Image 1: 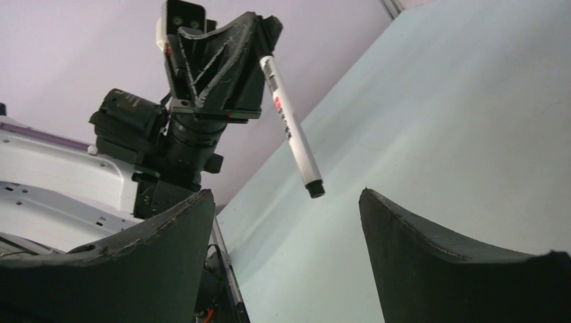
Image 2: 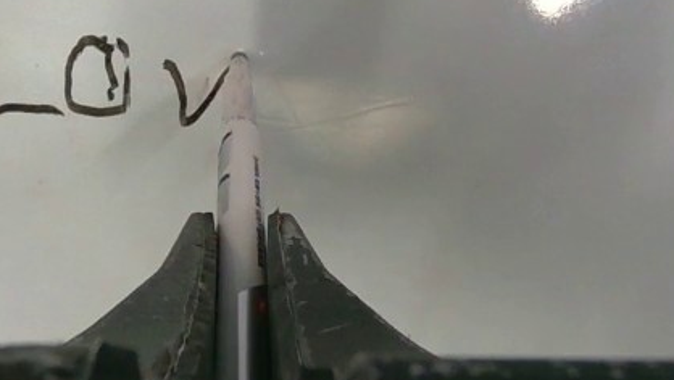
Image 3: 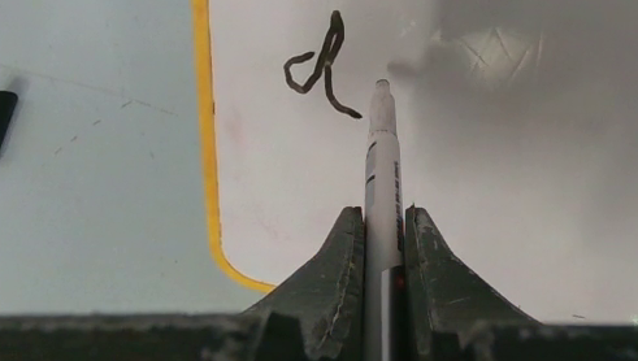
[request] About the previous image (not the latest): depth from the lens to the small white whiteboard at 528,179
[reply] approximately 20.7cm
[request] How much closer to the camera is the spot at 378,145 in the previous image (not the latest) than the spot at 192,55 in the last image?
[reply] 13.7cm
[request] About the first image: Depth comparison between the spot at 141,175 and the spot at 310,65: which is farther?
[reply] the spot at 310,65
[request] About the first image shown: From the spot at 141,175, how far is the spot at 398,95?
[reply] approximately 42.1cm
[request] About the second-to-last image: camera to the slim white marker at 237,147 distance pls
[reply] approximately 15.9cm
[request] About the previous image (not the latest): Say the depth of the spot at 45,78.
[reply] approximately 18.8cm
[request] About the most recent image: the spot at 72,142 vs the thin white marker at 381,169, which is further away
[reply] the spot at 72,142
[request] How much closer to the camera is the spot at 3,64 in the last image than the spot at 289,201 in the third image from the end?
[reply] 17.2cm
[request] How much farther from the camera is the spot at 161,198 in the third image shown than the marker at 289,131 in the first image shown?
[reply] 15.6cm
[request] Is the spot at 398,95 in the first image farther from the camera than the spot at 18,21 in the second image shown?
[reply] yes
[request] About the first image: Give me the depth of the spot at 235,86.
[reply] approximately 23.1cm
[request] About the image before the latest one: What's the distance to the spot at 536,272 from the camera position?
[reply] approximately 22.3cm
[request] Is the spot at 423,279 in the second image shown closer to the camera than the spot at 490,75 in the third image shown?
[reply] no
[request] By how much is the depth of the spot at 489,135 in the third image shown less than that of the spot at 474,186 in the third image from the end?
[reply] 9.5cm
